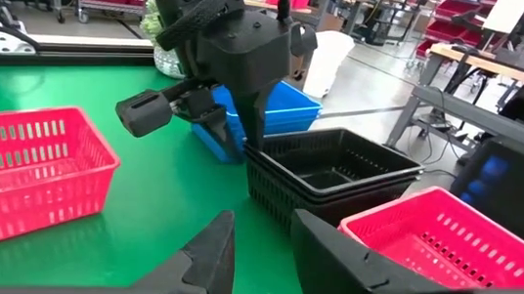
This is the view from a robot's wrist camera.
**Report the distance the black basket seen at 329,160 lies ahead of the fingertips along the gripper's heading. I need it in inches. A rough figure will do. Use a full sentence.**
Ignoring sideways offset, the black basket seen at 329,160 is ahead of the fingertips along the gripper's pointing direction by 11 in.

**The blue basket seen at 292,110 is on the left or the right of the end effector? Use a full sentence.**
The blue basket seen at 292,110 lies to the gripper's right.

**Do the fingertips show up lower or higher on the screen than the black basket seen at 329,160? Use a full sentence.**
The fingertips are lower in the photo.

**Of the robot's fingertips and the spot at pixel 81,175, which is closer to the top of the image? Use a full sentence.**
The spot at pixel 81,175 is nearer the top of the image than the robot's fingertips.

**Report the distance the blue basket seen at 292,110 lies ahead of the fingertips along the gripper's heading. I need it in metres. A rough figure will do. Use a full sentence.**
Along the tool axis, the blue basket seen at 292,110 sits beyond the tool tip by 0.28 m.

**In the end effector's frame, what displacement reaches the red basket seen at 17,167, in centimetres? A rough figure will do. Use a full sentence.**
In the end effector's own frame, reaching the red basket seen at 17,167 takes a move of 21 cm left, 5 cm down and 18 cm forward.

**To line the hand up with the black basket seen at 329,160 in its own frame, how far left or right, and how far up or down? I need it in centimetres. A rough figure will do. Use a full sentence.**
Aligning the claw with the black basket seen at 329,160 in the end effector's frame takes 11 cm right and 7 cm down.

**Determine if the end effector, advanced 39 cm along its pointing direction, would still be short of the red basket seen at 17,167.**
No.

